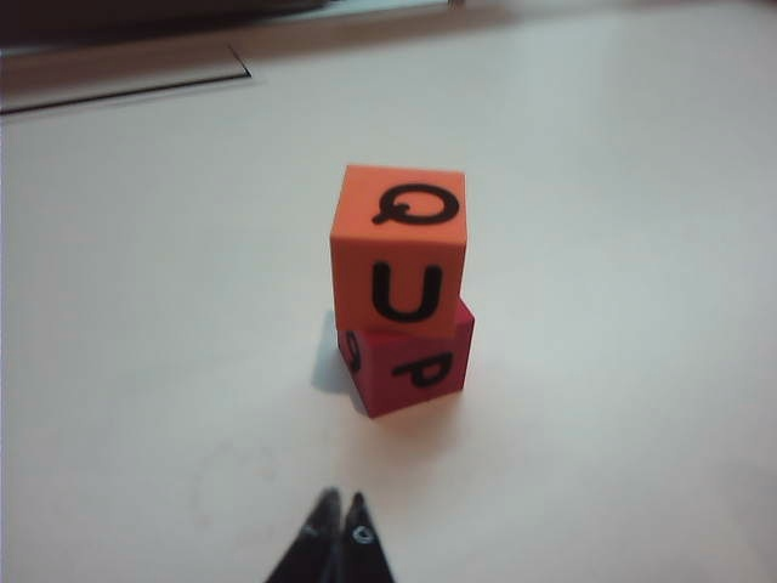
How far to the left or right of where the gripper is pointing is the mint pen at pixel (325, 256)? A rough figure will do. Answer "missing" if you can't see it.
missing
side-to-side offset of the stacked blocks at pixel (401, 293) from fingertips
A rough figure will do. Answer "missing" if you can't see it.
Right 9 millimetres
